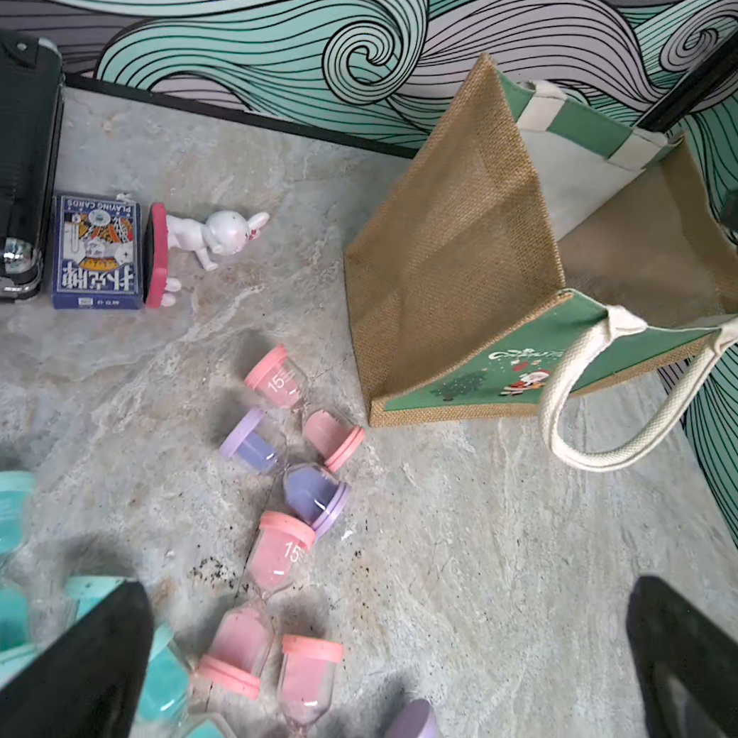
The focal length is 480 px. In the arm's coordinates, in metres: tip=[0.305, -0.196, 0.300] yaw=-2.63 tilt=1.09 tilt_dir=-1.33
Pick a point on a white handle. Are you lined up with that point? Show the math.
White handle: at (621, 324)
Spot straight below the gripper: (186, 624)
Gap right in the image ≈ 0.188 m
Gap up in the image ≈ 0.143 m
Image right, in the arm's axes = (cos(yaw), sin(yaw)) = (cos(-2.63), sin(-2.63)) = (-0.872, -0.490)
Image up, in the arm's axes = (-sin(yaw), cos(yaw)) = (0.490, -0.872)
Move = gap right × image right + gap up × image up = 0.188 × (-0.872, -0.490) + 0.143 × (0.490, -0.872) = (-0.094, -0.217) m
Goal = tip + move = (0.305, -0.196) + (-0.094, -0.217) = (0.211, -0.413) m
Distance to move = √((-0.094)² + (-0.217)²) = 0.236 m
Lined up (within 0.02 m)? 0.236 ≥ 0.02, so no
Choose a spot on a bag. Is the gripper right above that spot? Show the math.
Bag: at (532, 286)
Spot straight below the gripper: (186, 624)
Gap right in the image ≈ 0.138 m
Gap up in the image ≈ 0.164 m
Image right, in the arm's axes = (cos(yaw), sin(yaw)) = (cos(-2.63), sin(-2.63)) = (-0.872, -0.490)
Image up, in the arm's axes = (-sin(yaw), cos(yaw)) = (0.490, -0.872)
Move = gap right × image right + gap up × image up = 0.138 × (-0.872, -0.490) + 0.164 × (0.490, -0.872) = (-0.040, -0.211) m
Goal = tip + move = (0.305, -0.196) + (-0.040, -0.211) = (0.265, -0.407) m
Distance to move = √((-0.040)² + (-0.211)²) = 0.215 m
Lined up (within 0.02 m)? 0.215 ≥ 0.02, so no
